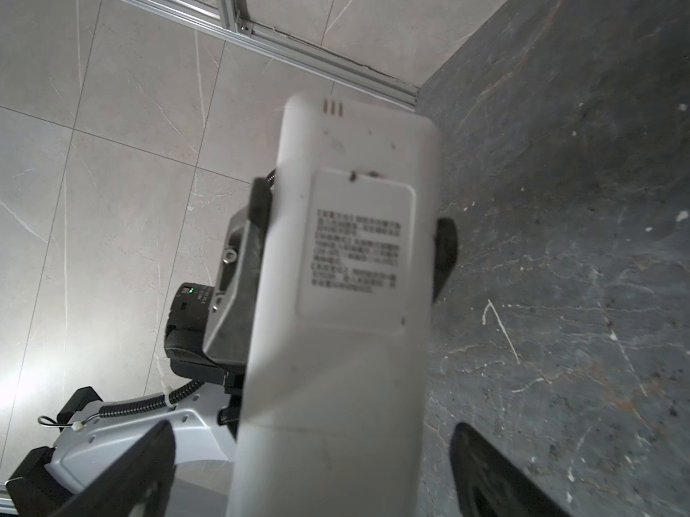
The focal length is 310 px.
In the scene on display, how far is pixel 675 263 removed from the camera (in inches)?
8.01

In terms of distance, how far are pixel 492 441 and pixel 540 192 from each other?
22.0cm

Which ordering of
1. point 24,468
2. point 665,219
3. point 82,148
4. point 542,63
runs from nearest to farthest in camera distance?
point 665,219, point 24,468, point 542,63, point 82,148

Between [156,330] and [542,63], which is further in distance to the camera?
[156,330]

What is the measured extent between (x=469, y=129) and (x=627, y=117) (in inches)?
8.49

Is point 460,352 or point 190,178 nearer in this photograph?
point 460,352

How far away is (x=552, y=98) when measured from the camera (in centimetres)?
32.4

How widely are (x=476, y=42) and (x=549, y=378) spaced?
46.1 centimetres

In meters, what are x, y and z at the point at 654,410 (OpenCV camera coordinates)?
(0.176, 0.082, 0.195)

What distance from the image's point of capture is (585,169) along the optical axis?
0.272 meters

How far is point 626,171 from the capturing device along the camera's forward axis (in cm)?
24.3

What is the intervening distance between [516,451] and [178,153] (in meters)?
0.721

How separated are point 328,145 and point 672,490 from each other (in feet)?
0.807

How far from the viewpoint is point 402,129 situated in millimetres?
95

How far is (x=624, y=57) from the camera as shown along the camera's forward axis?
26.6 cm

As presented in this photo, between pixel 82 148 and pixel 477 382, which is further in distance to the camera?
pixel 82 148

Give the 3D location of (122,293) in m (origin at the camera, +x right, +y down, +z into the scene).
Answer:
(-0.487, 0.071, 0.619)

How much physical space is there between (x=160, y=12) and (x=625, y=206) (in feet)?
2.691

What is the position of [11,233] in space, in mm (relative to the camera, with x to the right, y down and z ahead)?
(-692, -50, 564)

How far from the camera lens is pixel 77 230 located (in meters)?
0.593

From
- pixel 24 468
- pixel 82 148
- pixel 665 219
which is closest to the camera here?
pixel 665 219

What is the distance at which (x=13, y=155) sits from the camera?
1.832 ft

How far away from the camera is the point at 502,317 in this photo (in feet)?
1.027
